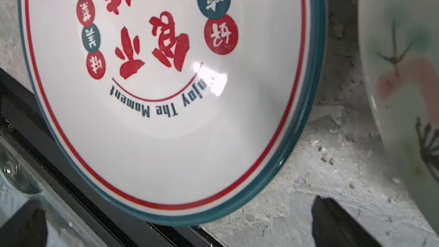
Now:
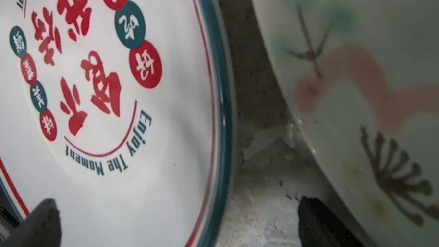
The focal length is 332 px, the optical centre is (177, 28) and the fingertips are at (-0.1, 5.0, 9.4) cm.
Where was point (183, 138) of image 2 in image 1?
[246, 101]
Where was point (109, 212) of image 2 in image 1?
[148, 149]
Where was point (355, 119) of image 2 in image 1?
[414, 110]
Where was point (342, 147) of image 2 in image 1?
[401, 127]
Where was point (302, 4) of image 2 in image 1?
[396, 22]
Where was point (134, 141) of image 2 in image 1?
[190, 95]
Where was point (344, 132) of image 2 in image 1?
[405, 117]
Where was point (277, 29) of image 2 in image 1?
[373, 35]
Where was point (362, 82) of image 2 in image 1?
[424, 86]
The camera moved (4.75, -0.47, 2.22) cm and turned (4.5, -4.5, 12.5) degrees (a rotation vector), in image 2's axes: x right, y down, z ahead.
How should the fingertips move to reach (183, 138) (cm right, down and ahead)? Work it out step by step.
Match in image 1: (246, 101)
Lens distortion: small
Corrected for the turn = (246, 101) rotated by (-4.5, 4.5, -12.5) degrees = (293, 110)
Parallax in x = 293 − 183 = 110 px
Pixels from centre = 293 − 177 = 116 px
Depth = (focal length × move right − pixels from centre × move ahead) / parallax = (332 × 4.75 − 116 × 2.22) / 110 = (1577 − 257.52) / 110 = 1319.48 / 110 = 12.0 cm
Right of the camera ≈ 0.2 cm
Down from the camera ≈ 3.7 cm
From the fingertips = (right, down, depth) − fingertips = (0.2, 3.7, 12.0) − (-0.1, 5.0, 9.4) = (0.3, -1.3, 2.6) cm
Between the fingers? no
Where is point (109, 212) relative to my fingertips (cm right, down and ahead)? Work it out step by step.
Match in image 1: (148, 149)
Lens distortion: small
Corrected for the turn = (148, 149) rotated by (-4.5, 4.5, -12.5) degrees = (204, 180)
Parallax in x = 204 − 109 = 95 px
Pixels from centre = 204 − 177 = 27 px
Depth = (focal length × move right − pixels from centre × move ahead) / parallax = (332 × 4.75 − 27 × 2.22) / 95 = (1577 − 59.94) / 95 = 1517.06 / 95 = 16.0 cm
Right of the camera ≈ -3.3 cm
Down from the camera ≈ 8.3 cm
From the fingertips = (right, down, depth) − fingertips = (-3.3, 8.3, 16.0) − (-0.1, 5.0, 9.4) = (-3.2, 3.3, 6.6) cm
Between the fingers? no
